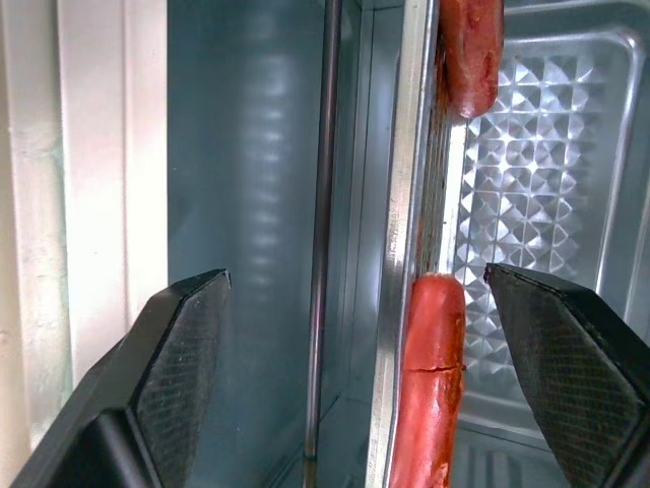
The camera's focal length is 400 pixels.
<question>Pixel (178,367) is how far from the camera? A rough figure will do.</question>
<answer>About 7 centimeters.</answer>
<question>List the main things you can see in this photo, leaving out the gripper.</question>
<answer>Two sausages, metal trays, a metal rod</answer>
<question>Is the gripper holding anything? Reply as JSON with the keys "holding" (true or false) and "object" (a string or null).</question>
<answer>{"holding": false, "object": null}</answer>
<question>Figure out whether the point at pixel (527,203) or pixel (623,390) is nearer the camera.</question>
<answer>Pixel (623,390).</answer>
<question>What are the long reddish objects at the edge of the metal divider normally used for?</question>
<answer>Eating</answer>
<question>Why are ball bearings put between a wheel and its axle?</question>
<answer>They reduce friction so the wheel can turn more easily.</answer>
